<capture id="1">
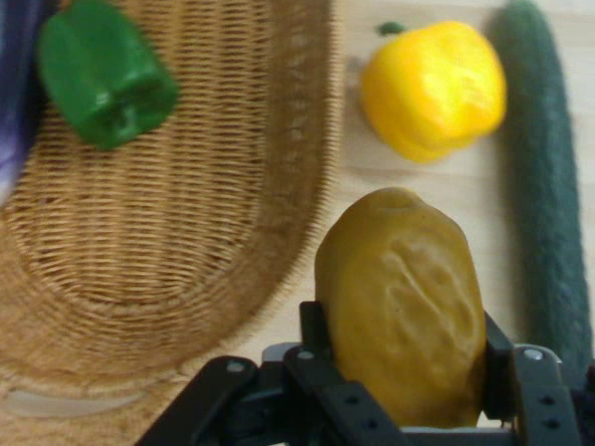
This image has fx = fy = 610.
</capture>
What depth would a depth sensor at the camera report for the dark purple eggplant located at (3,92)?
Approx. 15.1 inches
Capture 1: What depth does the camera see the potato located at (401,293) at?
Approx. 5.9 inches
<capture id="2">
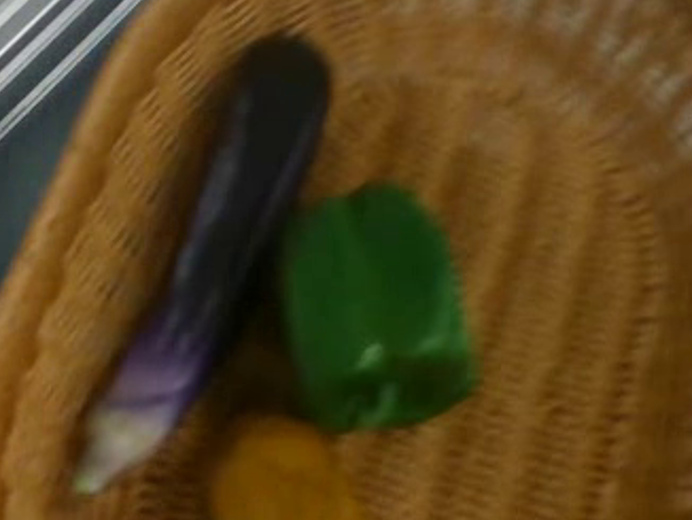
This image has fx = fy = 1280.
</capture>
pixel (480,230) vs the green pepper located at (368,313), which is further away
Pixel (480,230)
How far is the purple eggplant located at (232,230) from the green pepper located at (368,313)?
Approx. 2.9 inches
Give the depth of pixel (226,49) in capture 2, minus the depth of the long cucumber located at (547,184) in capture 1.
5.2 inches
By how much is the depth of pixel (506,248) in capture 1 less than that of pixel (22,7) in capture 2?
7.1 inches
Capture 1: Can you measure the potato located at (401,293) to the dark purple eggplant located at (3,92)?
Approx. 13.0 inches
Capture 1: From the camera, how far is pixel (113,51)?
Approx. 13.8 inches
